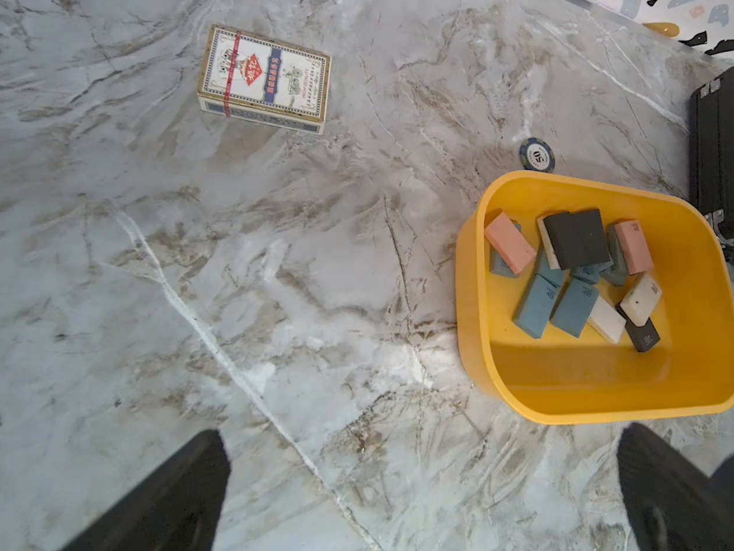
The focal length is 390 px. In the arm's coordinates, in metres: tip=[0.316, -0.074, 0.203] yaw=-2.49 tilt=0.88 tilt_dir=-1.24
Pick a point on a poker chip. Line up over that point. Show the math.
Poker chip: pixel (536, 156)
Where the gripper would land: (320, 402)
Offset right in the image ≈ 0.189 m
Offset up in the image ≈ 0.204 m
Image right, in the arm's axes = (cos(yaw), sin(yaw)) = (cos(-2.49), sin(-2.49)) = (-0.795, -0.606)
Image up, in the arm's axes = (-sin(yaw), cos(yaw)) = (0.606, -0.795)
Move = offset right × image right + offset up × image up = 0.189 × (-0.795, -0.606) + 0.204 × (0.606, -0.795) = (-0.027, -0.277) m
New position = tip + move = (0.316, -0.074) + (-0.027, -0.277) = (0.289, -0.351) m
Length of the move = √((-0.027)² + (-0.277)²) = 0.278 m
Lined up before moving (within 0.02 m)? 0.278 ≥ 0.02, so no
